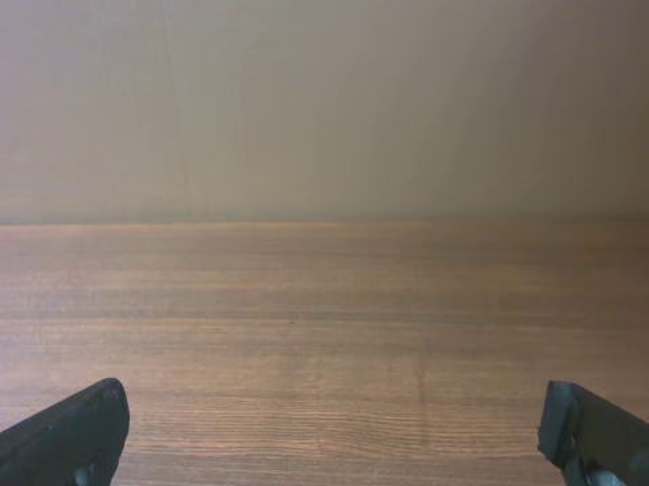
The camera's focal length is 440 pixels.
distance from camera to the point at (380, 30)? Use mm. ~535 millimetres.
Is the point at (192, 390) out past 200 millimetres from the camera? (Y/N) Y.
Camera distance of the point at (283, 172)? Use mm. ~620 millimetres.
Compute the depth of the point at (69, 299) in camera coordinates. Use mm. ~474 millimetres.
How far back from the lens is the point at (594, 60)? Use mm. ~535 millimetres.
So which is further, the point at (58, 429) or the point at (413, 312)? The point at (413, 312).
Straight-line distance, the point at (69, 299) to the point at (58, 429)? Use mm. ~462 millimetres.
